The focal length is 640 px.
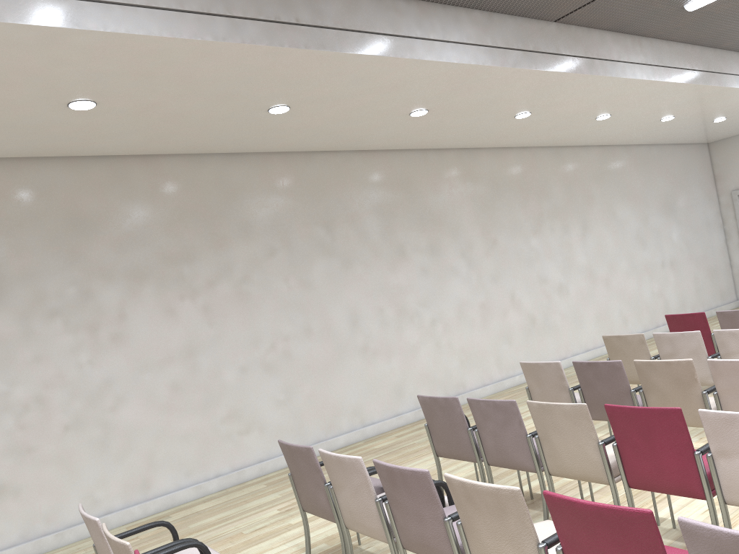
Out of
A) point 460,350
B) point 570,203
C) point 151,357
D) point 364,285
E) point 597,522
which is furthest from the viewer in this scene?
point 570,203

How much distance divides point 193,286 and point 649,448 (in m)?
4.72

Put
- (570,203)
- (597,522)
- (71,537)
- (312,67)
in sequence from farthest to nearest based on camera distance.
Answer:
(570,203)
(71,537)
(312,67)
(597,522)

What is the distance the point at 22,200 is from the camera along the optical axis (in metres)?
5.84

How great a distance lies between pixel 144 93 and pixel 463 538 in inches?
150

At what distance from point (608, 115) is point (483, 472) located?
19.4 feet

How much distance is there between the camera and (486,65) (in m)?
5.59

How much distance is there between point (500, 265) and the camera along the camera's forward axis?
9.41 meters

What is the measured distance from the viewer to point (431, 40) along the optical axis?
17.3 feet

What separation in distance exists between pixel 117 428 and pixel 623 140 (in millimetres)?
9231

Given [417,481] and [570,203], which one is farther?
[570,203]

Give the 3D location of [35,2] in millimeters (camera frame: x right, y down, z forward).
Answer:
(-1826, -1502, 3494)

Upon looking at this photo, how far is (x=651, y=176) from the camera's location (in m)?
12.1

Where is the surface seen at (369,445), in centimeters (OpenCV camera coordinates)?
(0, 192, 730)

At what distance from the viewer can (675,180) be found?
12594 millimetres

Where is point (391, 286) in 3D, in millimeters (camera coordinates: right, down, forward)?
(282, 117, 8189)

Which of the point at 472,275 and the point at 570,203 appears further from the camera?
the point at 570,203

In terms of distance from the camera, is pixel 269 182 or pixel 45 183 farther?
pixel 269 182

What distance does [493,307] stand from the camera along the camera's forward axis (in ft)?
30.2

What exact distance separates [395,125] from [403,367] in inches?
119

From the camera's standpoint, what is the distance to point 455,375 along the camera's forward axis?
28.4 feet

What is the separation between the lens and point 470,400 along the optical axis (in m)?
4.47

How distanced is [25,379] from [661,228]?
10862 mm
